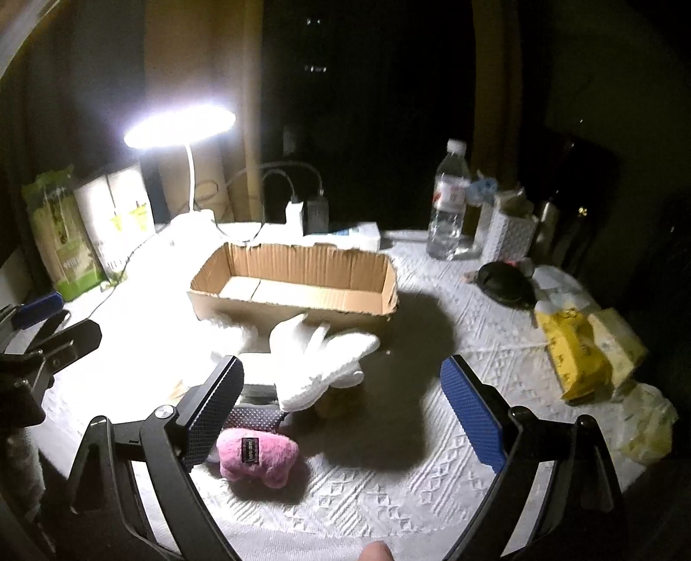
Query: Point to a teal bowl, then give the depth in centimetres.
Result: teal bowl not found
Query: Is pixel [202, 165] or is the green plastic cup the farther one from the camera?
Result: green plastic cup not found
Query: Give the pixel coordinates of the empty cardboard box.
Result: [298, 285]
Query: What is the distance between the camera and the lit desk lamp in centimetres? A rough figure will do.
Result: approximately 26 cm
